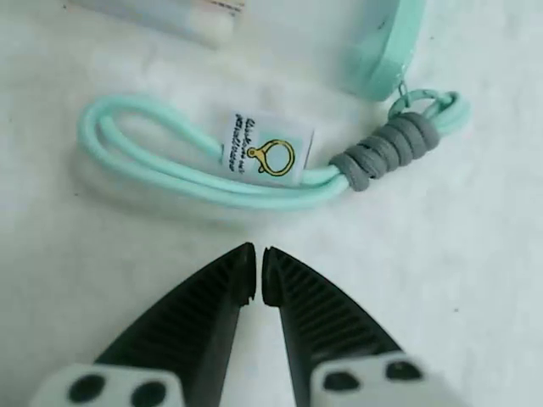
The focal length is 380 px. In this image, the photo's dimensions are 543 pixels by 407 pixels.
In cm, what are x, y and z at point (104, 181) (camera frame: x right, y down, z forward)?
(-6.6, -0.9, 14.4)

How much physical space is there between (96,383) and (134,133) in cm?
9.7

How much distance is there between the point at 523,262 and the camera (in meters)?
0.15

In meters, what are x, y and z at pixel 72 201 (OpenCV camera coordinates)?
(-0.077, -0.001, 0.143)

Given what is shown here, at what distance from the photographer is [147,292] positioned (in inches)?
5.53

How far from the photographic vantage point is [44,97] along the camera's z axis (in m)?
0.15

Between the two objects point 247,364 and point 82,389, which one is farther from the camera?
point 247,364

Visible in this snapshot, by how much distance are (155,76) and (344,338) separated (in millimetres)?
120

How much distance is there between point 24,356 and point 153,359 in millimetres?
82

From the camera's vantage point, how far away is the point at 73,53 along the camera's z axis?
15.0 centimetres

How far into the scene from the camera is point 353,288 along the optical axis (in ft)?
0.48

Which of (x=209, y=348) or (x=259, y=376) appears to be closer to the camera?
(x=209, y=348)

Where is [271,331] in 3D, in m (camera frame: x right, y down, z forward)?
(-0.003, 0.046, 0.138)

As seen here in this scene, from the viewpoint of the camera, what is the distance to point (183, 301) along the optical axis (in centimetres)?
10.4

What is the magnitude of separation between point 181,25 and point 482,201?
0.14 meters

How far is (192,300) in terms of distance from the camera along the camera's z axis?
0.10 m

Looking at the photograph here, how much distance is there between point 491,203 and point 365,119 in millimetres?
61

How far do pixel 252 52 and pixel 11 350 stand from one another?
0.14 metres

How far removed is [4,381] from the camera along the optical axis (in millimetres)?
133

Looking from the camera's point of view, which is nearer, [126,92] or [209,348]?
[209,348]

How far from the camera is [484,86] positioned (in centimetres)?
15.7
